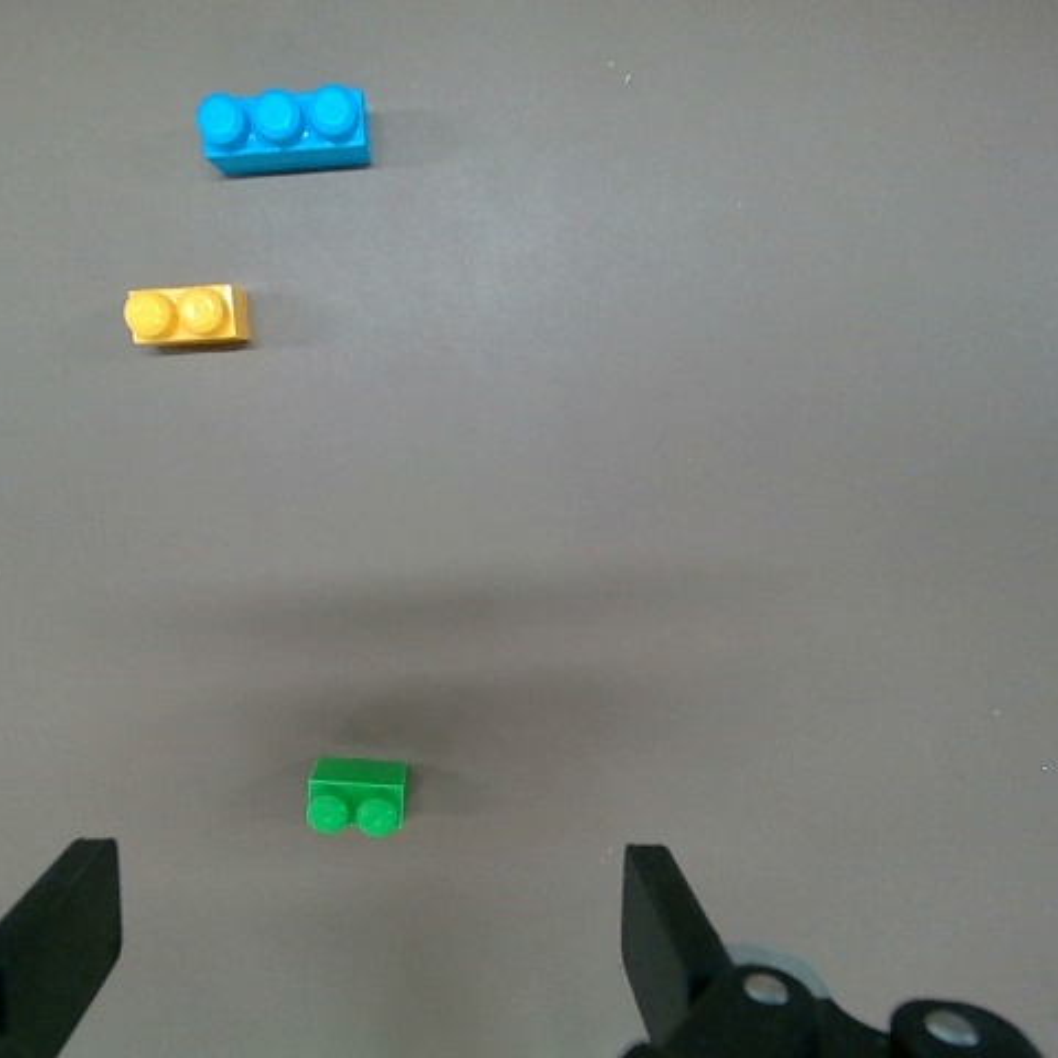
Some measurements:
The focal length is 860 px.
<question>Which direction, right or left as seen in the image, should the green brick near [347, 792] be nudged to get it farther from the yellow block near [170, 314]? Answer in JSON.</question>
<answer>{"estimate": "right"}</answer>
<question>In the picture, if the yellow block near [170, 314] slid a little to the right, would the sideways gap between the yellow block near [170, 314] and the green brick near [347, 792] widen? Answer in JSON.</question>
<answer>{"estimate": "no"}</answer>
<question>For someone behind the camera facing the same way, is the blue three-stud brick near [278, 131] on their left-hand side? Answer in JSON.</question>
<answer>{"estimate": "yes"}</answer>
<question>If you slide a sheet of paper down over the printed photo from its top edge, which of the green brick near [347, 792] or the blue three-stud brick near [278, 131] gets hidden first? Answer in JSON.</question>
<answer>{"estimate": "the blue three-stud brick"}</answer>
